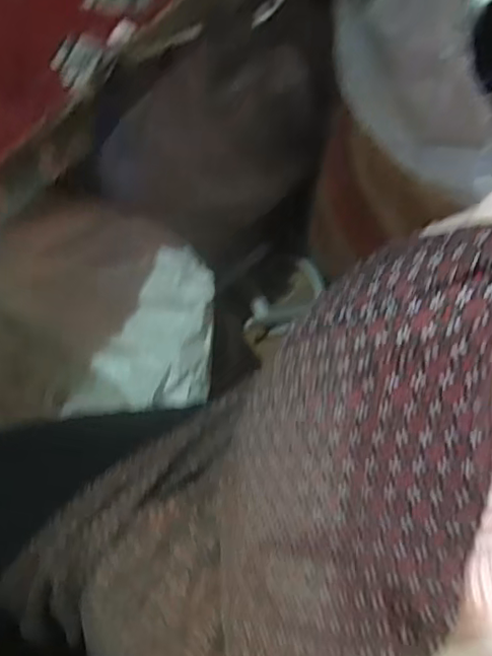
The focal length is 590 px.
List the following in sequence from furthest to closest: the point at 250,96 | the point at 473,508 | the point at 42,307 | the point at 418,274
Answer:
the point at 250,96 > the point at 42,307 > the point at 418,274 > the point at 473,508

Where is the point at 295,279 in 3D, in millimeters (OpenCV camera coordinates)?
(79, -68, 1073)

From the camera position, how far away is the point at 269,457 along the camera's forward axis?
0.27m

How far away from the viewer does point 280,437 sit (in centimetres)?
27.0

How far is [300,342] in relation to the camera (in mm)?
289

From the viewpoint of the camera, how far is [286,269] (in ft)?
3.56

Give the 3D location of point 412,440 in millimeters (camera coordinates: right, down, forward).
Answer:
(64, 46, 234)

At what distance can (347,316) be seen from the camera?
0.892 ft

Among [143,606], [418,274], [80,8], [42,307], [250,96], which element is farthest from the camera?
[250,96]

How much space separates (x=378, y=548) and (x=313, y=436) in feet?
0.18

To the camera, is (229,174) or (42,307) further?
(229,174)

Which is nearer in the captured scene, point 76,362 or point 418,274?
point 418,274

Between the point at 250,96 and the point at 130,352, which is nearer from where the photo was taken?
the point at 130,352

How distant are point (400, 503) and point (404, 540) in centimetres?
1.5

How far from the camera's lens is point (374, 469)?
0.787 ft

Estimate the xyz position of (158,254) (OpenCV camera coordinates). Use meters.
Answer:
(-0.102, -0.074, 0.708)

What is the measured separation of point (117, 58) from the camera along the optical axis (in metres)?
0.52

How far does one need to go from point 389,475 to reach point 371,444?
0.01 m

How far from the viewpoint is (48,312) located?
69.1cm

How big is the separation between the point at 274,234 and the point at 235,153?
0.17 meters

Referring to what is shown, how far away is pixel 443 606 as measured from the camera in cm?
19.1

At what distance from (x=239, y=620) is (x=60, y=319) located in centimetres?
51.5

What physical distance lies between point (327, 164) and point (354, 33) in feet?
0.81
